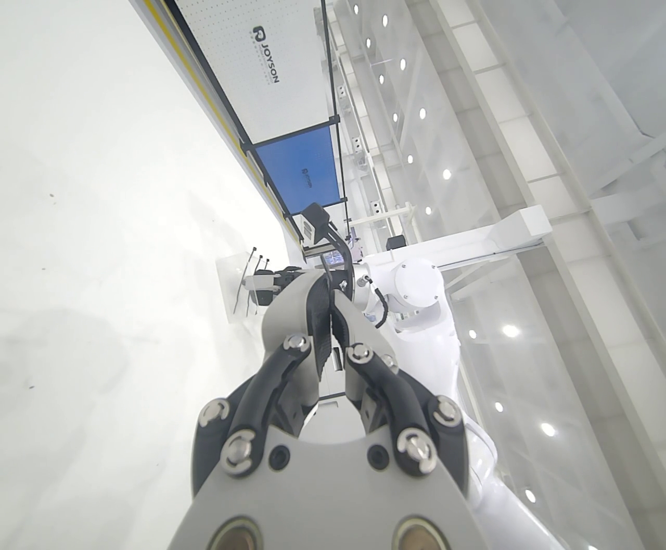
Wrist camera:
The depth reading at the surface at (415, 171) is 15.3 feet.
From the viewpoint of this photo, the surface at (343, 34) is 16.2 feet away.
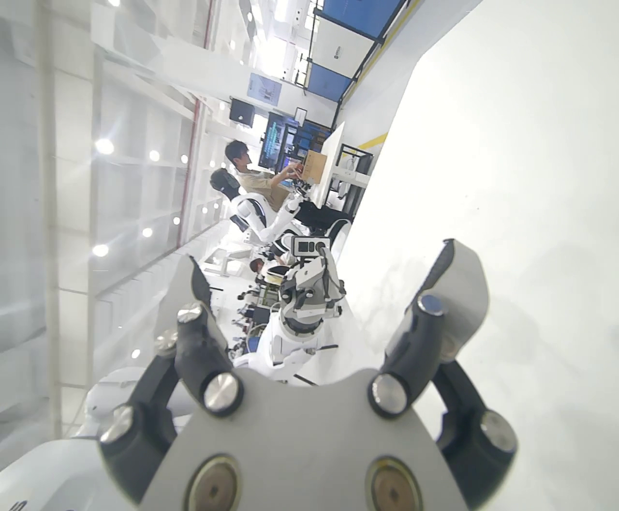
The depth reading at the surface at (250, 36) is 15.1 feet.
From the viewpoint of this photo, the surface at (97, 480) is 0.9 feet away.
